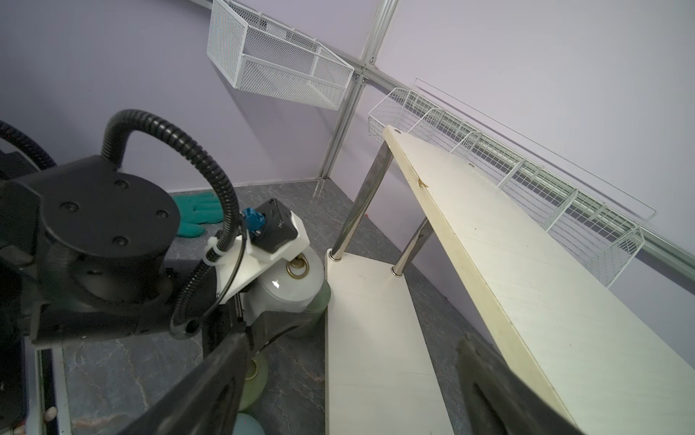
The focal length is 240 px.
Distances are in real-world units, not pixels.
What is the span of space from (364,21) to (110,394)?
0.906 m

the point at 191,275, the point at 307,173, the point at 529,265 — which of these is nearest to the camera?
the point at 191,275

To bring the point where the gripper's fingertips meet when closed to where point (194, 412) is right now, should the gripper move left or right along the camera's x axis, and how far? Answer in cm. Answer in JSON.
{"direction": "left", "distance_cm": 4.4}

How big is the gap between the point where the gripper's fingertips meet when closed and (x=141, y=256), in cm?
12.2

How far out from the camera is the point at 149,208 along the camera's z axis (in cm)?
14.7

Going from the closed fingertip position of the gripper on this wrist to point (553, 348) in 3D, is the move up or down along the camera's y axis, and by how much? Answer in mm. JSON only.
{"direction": "down", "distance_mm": 21}

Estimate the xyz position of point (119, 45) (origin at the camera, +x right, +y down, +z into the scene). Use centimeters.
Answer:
(-40.1, -26.8, 42.2)

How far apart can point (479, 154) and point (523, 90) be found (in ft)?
0.488

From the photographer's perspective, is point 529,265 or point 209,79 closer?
point 529,265

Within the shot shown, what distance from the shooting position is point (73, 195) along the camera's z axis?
12.6cm

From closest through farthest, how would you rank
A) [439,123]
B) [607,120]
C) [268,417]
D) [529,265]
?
[529,265]
[268,417]
[607,120]
[439,123]

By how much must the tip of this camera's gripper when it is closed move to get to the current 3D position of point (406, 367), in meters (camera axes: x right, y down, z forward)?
(0.097, 0.200, 0.323)

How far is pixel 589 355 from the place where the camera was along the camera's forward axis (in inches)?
5.76

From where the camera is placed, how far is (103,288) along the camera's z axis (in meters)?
0.126

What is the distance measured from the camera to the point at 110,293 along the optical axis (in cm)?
12.9

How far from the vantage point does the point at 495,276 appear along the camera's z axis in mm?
171

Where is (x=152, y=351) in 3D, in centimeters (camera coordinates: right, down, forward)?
(-28.0, 18.5, 34.3)

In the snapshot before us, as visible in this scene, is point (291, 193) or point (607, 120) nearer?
point (607, 120)

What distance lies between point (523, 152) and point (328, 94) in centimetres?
46.2

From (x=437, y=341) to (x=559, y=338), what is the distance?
49.0cm

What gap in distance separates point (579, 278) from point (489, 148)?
0.414 meters

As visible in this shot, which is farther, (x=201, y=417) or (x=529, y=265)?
(x=529, y=265)

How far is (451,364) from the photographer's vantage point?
544 millimetres

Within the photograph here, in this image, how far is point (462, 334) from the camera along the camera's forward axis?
62.5cm

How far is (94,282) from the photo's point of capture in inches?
4.82

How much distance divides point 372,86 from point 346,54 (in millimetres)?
121

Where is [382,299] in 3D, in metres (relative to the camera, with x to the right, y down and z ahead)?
(0.069, 0.172, 0.510)
